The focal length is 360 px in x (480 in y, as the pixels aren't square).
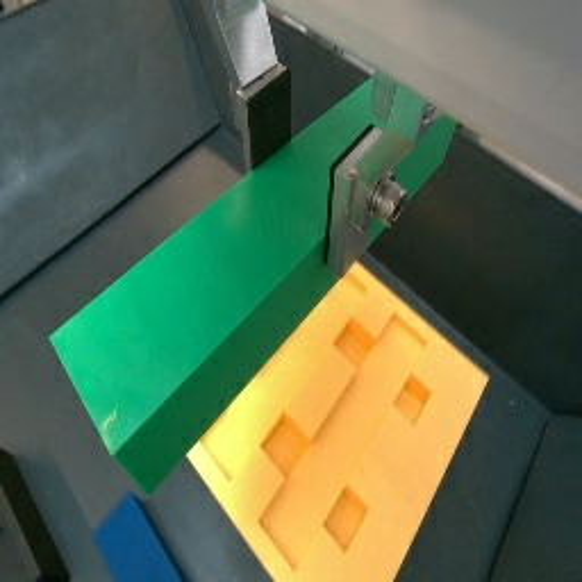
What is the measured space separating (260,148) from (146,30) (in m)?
0.476

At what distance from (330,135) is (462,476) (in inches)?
12.38

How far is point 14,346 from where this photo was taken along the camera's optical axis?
1.327 feet

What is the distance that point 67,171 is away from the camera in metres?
0.460

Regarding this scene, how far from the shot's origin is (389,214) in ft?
0.351

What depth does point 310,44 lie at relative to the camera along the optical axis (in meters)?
0.407

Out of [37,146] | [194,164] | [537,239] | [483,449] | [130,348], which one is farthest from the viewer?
[194,164]

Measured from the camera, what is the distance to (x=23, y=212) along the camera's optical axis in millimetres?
435

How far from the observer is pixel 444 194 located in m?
0.352

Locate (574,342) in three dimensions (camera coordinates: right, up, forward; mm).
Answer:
(268, -36, 325)

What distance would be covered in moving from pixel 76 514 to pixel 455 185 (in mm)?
431

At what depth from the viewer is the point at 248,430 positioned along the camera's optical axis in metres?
0.324

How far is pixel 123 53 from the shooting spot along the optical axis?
493 mm

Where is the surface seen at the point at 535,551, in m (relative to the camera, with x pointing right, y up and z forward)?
(0.214, -0.167, 0.300)

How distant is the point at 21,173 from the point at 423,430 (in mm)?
506

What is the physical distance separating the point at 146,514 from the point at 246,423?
106 millimetres

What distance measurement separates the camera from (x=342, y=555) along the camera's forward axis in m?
0.273

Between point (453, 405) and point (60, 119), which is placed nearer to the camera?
point (453, 405)

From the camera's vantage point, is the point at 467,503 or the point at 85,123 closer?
the point at 467,503

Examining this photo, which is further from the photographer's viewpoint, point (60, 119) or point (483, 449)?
point (60, 119)

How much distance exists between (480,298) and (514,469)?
133 mm

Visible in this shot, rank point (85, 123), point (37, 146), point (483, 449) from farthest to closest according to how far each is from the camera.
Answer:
point (85, 123) > point (37, 146) > point (483, 449)

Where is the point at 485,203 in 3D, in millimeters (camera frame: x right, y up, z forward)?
(186, 61, 327)
